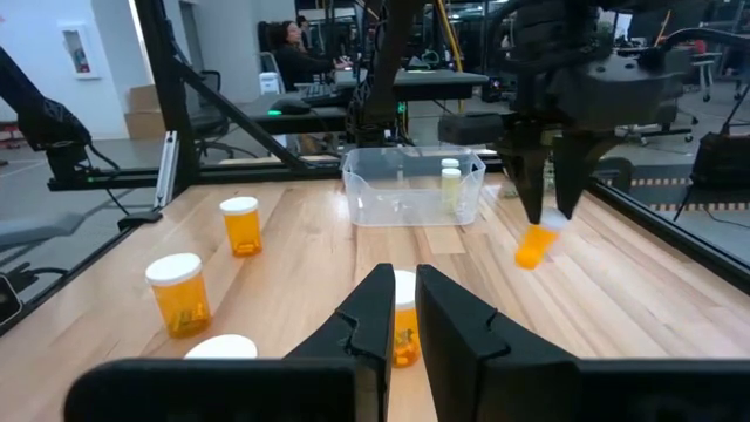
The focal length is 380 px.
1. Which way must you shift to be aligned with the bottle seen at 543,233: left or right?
right
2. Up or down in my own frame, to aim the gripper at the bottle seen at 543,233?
down
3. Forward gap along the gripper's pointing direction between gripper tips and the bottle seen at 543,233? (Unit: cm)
20.8
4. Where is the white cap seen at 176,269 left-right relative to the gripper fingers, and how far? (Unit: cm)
left 18.0
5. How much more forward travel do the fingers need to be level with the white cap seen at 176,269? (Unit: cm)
19.5
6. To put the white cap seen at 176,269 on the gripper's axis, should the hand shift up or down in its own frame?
down
